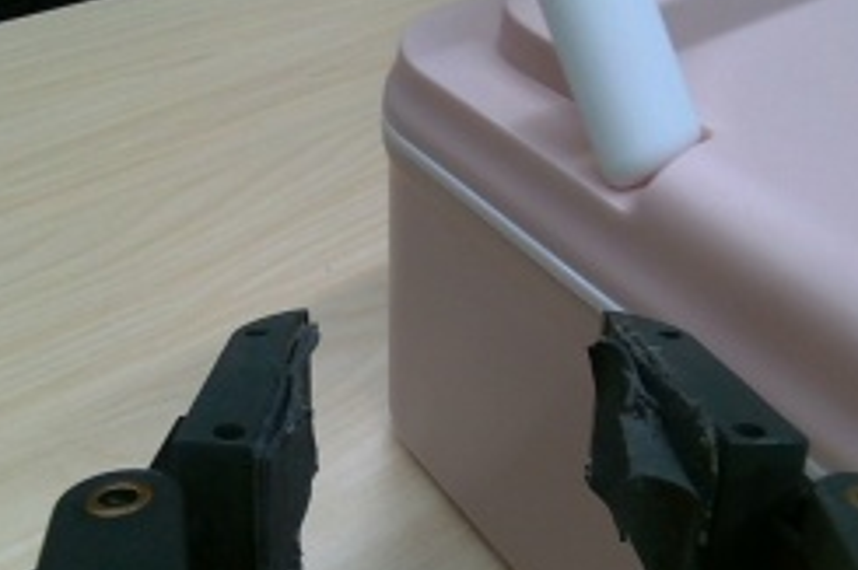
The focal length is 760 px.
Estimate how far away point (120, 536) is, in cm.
6.6
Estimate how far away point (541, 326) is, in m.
0.166
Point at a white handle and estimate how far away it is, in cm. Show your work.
Position in the image: (604, 36)
Edge pixels: (557, 57), (663, 19)
Span in the image = √((663 - 557)² + (57 - 19)²) = 113 px
Real span ≈ 1.8 cm
Distance = focal length · real span / span in the image = 760 · 1.8 / 113 = 12.1 cm
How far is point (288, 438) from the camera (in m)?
0.084
